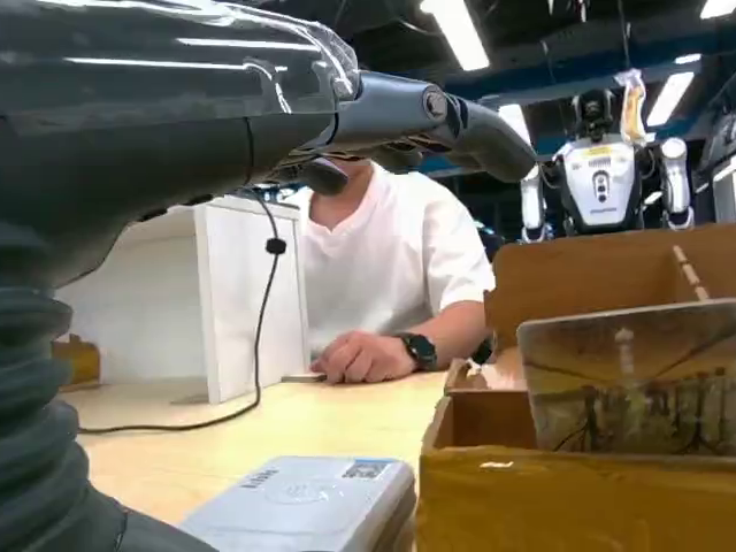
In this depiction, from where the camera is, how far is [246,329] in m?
0.611

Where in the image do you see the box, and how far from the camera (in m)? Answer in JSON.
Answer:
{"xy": [646, 506], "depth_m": 0.117}

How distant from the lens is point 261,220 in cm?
65.2

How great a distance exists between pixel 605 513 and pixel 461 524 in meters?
0.040

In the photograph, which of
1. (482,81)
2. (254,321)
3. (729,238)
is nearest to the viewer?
(729,238)

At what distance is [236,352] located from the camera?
59.2 centimetres

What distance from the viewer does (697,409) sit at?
0.120m

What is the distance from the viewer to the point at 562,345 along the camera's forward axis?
12.5 centimetres

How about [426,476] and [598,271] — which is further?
[598,271]

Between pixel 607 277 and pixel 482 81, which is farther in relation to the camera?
pixel 482 81

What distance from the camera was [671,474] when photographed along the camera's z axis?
0.115 metres

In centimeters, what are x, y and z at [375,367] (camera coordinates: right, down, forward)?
(1.1, 11.7, 63.3)

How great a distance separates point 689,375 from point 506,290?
16.3cm

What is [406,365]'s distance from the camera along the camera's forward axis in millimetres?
658

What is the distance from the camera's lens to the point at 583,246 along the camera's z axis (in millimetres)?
264

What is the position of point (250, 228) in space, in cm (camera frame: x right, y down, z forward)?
(-14.6, -6.0, 63.3)

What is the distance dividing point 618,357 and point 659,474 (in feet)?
0.100

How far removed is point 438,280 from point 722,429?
0.752 metres
